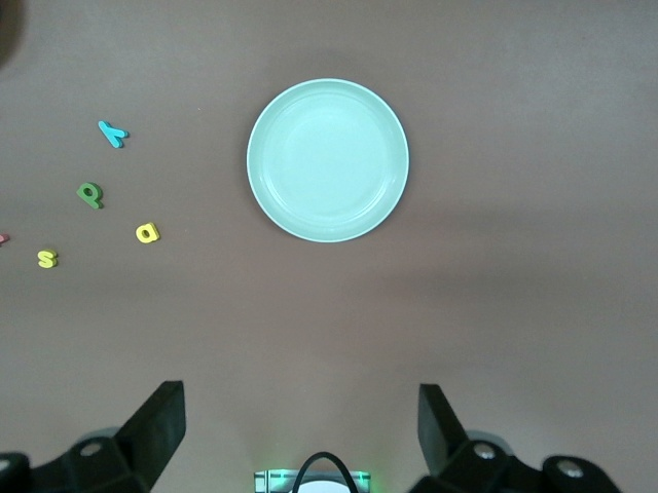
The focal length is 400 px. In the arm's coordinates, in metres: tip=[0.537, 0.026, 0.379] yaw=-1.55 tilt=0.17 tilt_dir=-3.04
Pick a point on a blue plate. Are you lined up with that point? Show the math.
Blue plate: pixel (327, 153)
Going straight down, the gripper lands at: (316, 213)
Gap right in the picture ~ 0.016 m
Gap up in the picture ~ 0.077 m
Picture right, in the arm's axes = (cos(yaw), sin(yaw)) = (cos(-1.55), sin(-1.55)) = (0.021, -1.000)
Picture up, in the arm's axes = (-sin(yaw), cos(yaw)) = (1.000, 0.021)
Move = gap right * picture right + gap up * picture up = 0.016 * (0.021, -1.000) + 0.077 * (1.000, 0.021) = (0.077, -0.014) m
Target = tip + move = (0.537, 0.026) + (0.077, -0.014) = (0.614, 0.012) m
Distance to move = sqrt(0.077**2 + (-0.014)**2) = 0.078 m
Lined up (within 0.02 m)? 0.078 >= 0.02, so no
